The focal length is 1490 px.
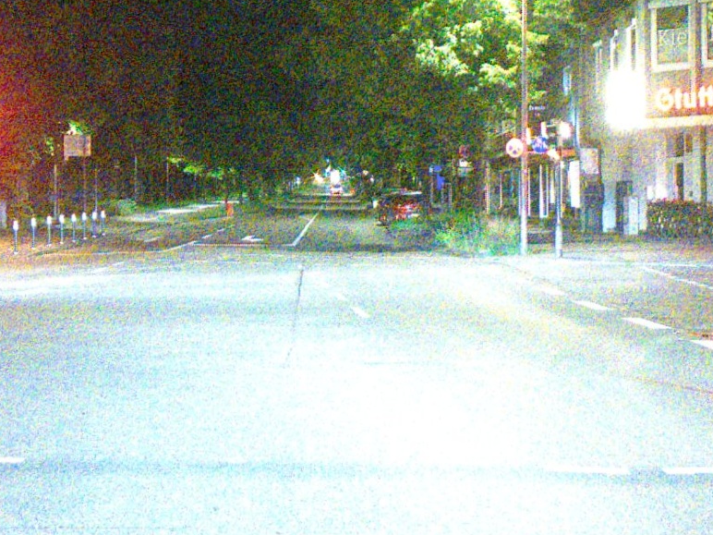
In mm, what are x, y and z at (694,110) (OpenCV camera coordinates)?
(8945, -3979, 39659)

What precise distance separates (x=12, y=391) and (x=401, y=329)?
642 centimetres

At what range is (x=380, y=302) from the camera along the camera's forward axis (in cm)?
2129

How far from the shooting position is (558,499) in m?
7.55

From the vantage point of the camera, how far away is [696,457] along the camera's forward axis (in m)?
8.87

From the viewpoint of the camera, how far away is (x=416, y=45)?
38.4 m

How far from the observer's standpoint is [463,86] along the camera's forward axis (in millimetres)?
40403

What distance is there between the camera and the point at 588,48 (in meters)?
51.5

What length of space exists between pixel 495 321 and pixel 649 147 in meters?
30.7

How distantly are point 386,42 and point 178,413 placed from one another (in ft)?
103

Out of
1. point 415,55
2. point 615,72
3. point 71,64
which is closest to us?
point 415,55

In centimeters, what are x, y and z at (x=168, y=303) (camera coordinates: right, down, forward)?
(-258, 46, 2043)

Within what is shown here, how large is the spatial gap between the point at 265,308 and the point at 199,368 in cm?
690

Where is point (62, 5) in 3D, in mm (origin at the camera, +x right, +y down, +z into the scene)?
(-11492, -9745, 57523)

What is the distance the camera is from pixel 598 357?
1426 centimetres

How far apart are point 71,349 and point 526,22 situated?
96.9 ft

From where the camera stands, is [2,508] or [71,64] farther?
[71,64]

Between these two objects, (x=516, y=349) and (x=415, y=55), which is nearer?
(x=516, y=349)

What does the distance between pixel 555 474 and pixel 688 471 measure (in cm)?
78

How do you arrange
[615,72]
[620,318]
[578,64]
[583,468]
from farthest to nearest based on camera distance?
[578,64] → [615,72] → [620,318] → [583,468]

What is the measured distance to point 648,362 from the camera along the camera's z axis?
1368cm

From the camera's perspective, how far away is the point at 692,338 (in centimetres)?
1614
